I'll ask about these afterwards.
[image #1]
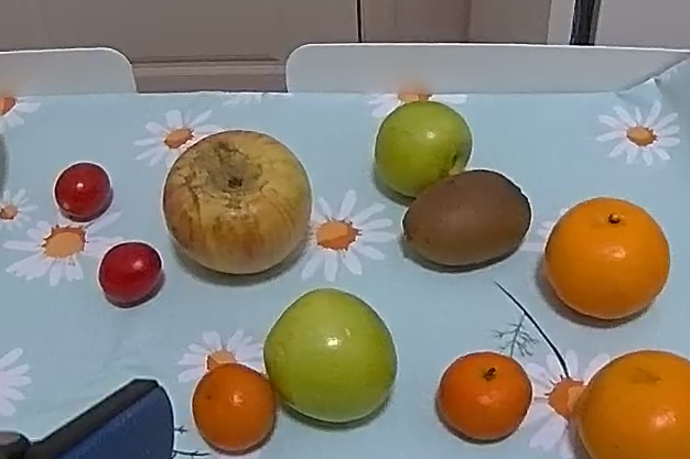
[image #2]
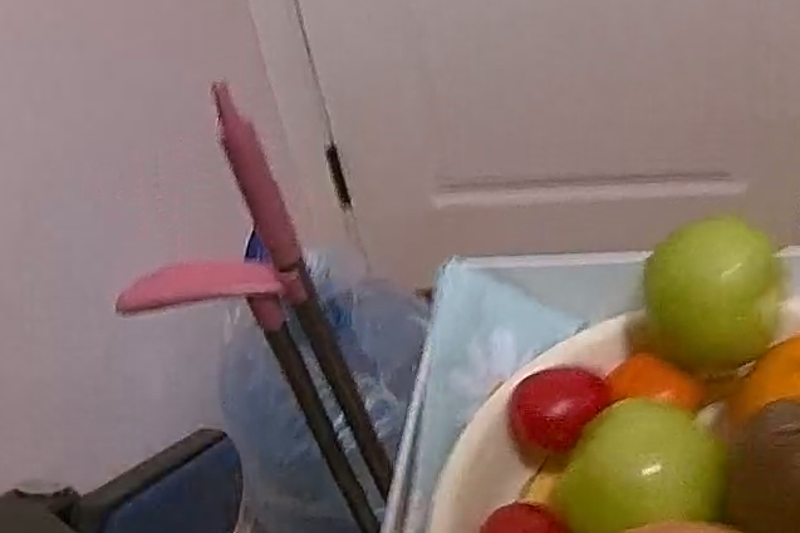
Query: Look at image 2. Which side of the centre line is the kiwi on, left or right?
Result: right
